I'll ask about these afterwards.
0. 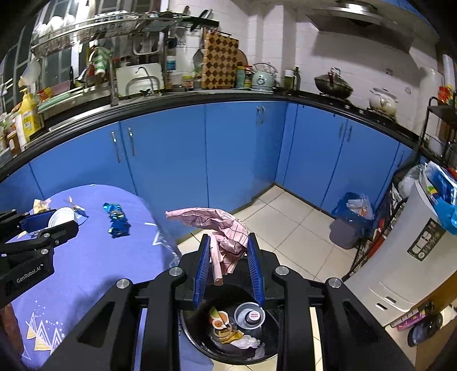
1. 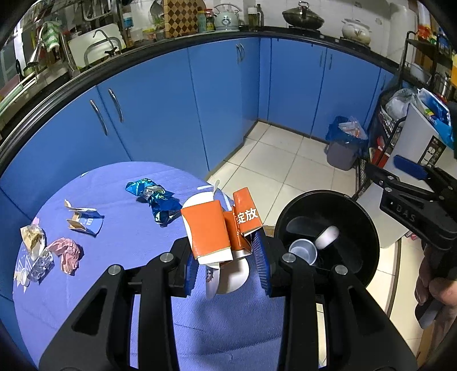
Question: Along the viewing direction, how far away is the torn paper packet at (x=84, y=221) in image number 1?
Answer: 21.6 cm

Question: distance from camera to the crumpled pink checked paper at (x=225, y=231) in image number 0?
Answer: 11.6 cm

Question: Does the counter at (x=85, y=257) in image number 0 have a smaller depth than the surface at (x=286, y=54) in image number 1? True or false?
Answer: true

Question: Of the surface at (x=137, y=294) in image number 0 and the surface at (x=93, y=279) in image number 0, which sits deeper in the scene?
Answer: the surface at (x=93, y=279) in image number 0

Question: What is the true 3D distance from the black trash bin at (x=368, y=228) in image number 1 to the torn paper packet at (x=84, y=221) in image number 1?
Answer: 52.1 cm

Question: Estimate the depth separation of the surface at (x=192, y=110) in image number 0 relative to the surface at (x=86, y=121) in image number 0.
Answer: 25.9 cm

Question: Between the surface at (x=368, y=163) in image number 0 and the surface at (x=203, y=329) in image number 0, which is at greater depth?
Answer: the surface at (x=368, y=163) in image number 0

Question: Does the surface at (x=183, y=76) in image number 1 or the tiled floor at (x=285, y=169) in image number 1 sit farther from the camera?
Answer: the tiled floor at (x=285, y=169) in image number 1

